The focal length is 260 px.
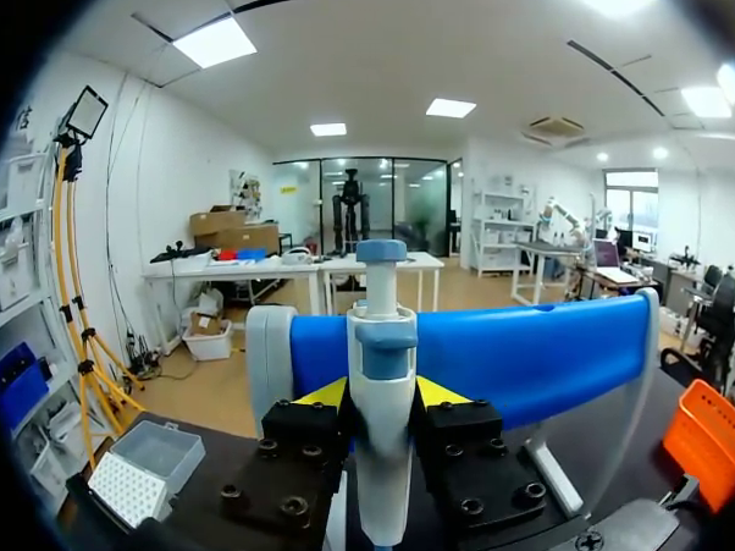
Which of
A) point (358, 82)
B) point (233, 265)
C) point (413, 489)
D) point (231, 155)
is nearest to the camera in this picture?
point (413, 489)

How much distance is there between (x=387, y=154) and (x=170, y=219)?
4.507 m

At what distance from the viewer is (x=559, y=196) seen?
156.36 inches

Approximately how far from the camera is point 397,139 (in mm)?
4847

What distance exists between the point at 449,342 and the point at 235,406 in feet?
5.503

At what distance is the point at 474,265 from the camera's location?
4.481m

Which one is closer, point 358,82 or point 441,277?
point 358,82

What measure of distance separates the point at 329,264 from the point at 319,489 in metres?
1.628

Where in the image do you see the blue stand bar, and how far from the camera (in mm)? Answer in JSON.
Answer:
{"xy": [526, 357], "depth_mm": 110}

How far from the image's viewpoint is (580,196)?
393.8 centimetres

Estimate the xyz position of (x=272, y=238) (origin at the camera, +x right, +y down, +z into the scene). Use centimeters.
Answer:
(-127.9, -49.7, 332.6)

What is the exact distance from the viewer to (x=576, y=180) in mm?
3874

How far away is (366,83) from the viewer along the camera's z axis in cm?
245.3

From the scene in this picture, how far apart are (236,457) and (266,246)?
3.134 meters

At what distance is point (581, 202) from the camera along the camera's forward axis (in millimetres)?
3964

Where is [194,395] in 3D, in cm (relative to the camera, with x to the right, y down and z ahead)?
(-119.0, 79.7, 134.0)

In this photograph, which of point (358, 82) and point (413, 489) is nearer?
point (413, 489)

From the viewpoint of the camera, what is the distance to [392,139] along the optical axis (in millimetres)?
4855
